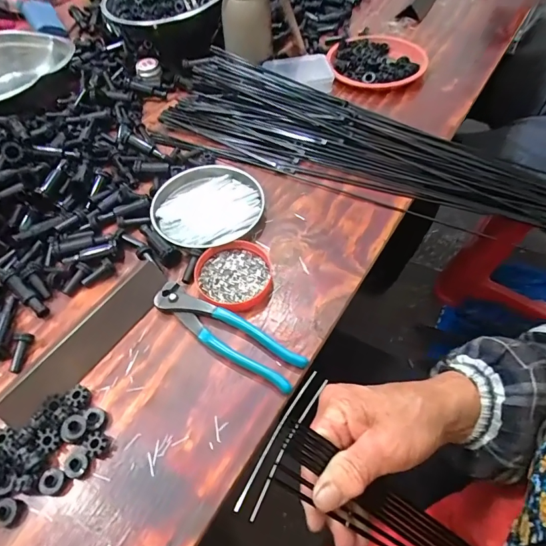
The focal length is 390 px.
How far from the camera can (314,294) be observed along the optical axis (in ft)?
1.33

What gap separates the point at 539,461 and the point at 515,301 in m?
0.99

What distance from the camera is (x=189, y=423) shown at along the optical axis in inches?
13.05

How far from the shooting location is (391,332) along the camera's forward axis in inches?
48.16

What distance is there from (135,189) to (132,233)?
3.23 inches

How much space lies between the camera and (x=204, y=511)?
0.29 m

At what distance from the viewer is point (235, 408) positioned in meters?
0.34

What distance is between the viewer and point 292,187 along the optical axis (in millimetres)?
505

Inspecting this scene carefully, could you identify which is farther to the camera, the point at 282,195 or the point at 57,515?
the point at 282,195

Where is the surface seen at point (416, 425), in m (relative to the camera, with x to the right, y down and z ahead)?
(0.094, 0.100, 0.262)

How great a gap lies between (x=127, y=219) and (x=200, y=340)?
18.5 centimetres

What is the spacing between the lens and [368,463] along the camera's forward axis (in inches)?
9.90

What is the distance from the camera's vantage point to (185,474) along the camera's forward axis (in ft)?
1.01

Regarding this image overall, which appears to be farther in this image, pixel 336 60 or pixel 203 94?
pixel 336 60

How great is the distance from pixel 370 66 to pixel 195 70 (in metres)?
0.27

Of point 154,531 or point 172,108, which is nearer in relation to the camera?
point 154,531

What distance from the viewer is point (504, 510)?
0.36 m

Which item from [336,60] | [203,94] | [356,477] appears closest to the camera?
[356,477]

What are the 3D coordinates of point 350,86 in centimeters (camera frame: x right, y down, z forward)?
(12.1, -29.4, 61.5)

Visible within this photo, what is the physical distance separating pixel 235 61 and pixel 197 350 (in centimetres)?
43.8

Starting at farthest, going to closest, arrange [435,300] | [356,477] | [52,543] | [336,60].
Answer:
[435,300], [336,60], [52,543], [356,477]

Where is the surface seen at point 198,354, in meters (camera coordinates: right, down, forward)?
(-0.072, 0.079, 0.368)

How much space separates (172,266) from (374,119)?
1.085ft
